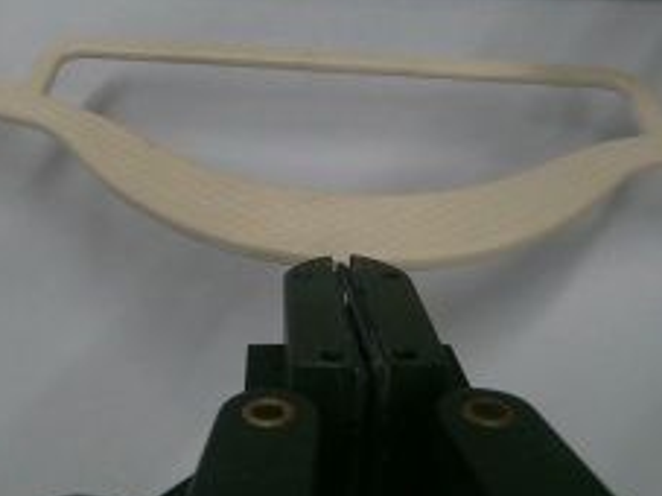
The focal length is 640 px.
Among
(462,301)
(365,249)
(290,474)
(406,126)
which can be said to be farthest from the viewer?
(406,126)

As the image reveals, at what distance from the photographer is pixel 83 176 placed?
0.168 m

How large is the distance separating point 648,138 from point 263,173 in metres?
0.093

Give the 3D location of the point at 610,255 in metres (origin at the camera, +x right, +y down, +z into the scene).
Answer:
(0.071, 0.002, 0.168)

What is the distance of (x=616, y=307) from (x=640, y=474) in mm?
40

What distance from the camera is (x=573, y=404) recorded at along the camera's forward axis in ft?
0.497

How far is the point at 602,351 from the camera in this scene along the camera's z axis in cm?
15.7

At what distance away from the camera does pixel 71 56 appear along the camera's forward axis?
0.182m

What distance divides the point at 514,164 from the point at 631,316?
4.9cm

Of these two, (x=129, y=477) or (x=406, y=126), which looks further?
(x=406, y=126)

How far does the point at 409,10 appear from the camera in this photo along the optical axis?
0.199 m

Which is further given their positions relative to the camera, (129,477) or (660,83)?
(660,83)

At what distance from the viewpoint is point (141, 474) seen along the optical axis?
137mm

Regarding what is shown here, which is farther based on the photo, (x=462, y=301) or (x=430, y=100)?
(x=430, y=100)

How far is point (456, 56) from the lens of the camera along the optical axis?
0.192 m

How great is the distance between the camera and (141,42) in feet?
0.606

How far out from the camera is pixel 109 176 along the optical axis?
12.1cm

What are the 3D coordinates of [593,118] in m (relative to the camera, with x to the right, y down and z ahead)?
(0.073, -0.036, 0.186)

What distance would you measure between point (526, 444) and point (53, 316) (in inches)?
4.83

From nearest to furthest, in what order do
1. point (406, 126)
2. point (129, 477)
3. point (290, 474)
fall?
point (290, 474) → point (129, 477) → point (406, 126)

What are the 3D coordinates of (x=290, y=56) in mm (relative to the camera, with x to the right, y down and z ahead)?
(-12, -55, 186)

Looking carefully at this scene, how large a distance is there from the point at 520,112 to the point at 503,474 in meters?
0.141

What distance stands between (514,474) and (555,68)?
154 mm
